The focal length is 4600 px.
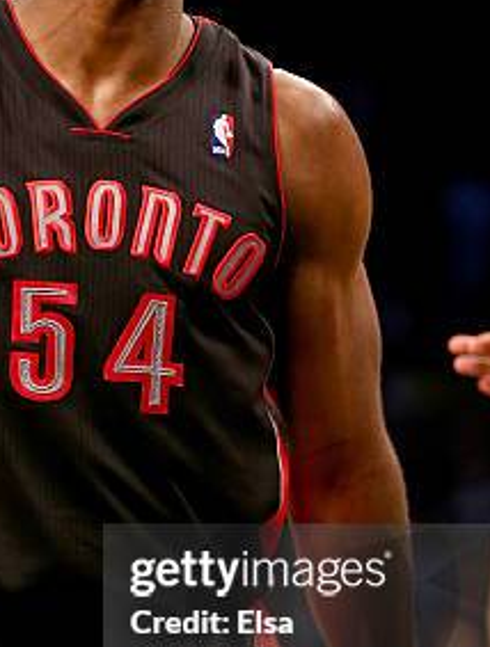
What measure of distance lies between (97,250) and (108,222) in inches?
1.6

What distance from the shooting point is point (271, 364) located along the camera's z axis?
18.1ft

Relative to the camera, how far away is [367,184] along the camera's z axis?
5514 millimetres

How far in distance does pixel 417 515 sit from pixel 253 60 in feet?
39.2

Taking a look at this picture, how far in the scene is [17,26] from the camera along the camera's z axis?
220 inches

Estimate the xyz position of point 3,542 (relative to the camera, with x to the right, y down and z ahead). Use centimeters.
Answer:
(-27, 25, 519)

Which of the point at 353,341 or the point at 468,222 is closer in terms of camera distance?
the point at 353,341

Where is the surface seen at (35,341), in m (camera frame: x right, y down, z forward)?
(-0.24, 0.02, 5.21)

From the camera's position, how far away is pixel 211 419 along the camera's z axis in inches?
209

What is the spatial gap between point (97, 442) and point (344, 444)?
52 cm

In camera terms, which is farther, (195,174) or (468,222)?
(468,222)

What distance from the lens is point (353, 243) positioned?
5505 mm

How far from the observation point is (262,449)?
541 centimetres

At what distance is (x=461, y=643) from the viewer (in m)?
14.5

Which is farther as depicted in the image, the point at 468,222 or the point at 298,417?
the point at 468,222

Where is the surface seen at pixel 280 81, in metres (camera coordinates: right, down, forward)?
(0.04, -0.29, 5.58)

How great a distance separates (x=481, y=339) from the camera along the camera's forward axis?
7017 millimetres

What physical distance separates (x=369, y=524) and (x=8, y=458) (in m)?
0.64

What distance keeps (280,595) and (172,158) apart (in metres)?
0.57

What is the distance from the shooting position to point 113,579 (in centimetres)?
516

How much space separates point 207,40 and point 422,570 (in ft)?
23.3
